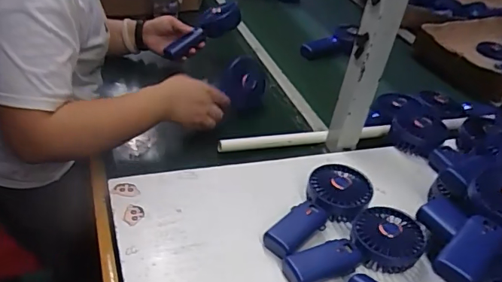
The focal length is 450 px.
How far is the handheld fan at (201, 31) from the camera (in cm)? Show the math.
Edges: (162, 55), (240, 10)
Actual span ≈ 19.1 cm
Span in the image = √((240 − 162)² + (55 − 10)²) = 90 px
Distance = focal length × actual span / span in the image = 450 × 19.1 / 90 = 95.5 cm
